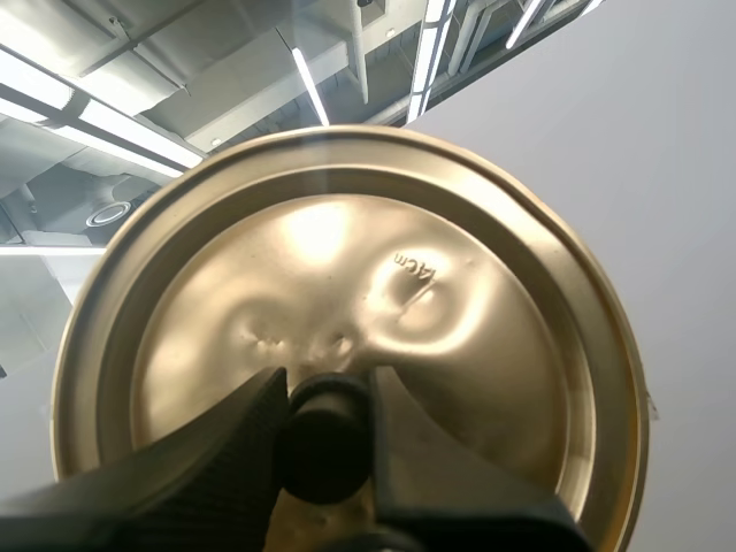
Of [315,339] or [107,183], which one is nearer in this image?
[315,339]

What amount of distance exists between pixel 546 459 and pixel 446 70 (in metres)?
4.19

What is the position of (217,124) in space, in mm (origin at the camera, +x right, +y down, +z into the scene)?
(-1194, -1133, 3361)

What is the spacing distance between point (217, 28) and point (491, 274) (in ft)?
9.62

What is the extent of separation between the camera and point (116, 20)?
7.289ft

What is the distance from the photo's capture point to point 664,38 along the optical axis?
0.44m

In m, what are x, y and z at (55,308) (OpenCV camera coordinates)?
(-2.186, 0.233, 3.021)

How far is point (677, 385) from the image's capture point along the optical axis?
379mm

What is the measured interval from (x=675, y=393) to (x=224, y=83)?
3.22 meters

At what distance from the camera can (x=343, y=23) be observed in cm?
295.5

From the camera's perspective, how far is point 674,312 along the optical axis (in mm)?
381

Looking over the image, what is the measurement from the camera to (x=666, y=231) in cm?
39.6

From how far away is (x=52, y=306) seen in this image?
118.09 inches

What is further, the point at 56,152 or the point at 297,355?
the point at 56,152

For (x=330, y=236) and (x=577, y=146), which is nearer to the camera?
(x=330, y=236)

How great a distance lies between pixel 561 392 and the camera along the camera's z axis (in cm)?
13.4

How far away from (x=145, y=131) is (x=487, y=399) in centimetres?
241.4

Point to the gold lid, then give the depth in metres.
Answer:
(344, 335), 0.134 metres
